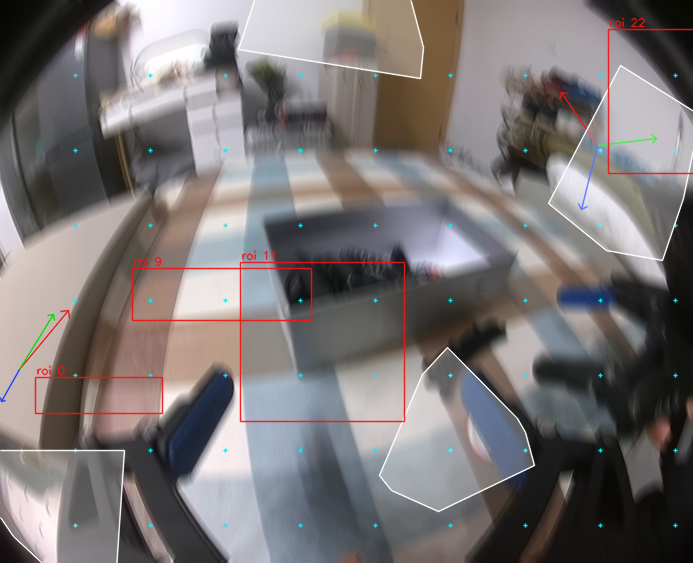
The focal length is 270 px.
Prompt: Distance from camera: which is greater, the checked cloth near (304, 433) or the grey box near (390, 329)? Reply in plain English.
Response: I think the grey box.

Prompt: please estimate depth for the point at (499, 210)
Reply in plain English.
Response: 39.9 centimeters or so.

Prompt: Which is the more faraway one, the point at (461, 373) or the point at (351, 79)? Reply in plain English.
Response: The point at (351, 79) is further away.

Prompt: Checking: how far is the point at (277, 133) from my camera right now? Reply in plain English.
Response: Somewhere near 117.8 centimeters.

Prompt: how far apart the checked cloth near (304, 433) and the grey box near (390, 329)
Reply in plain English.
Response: Roughly 8.6 centimeters in a straight line.

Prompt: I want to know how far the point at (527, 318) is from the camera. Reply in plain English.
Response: 22.1 centimeters from the camera.

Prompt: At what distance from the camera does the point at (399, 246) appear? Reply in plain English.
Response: Roughly 25.9 centimeters.

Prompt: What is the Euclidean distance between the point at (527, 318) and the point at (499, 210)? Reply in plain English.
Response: That's roughly 26.5 centimeters.

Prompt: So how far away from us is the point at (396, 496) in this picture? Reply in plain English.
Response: Approximately 11.8 centimeters.

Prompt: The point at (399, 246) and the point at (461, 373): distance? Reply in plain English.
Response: Roughly 13.7 centimeters.

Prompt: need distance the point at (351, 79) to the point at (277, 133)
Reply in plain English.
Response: Somewhere around 58.0 centimeters.

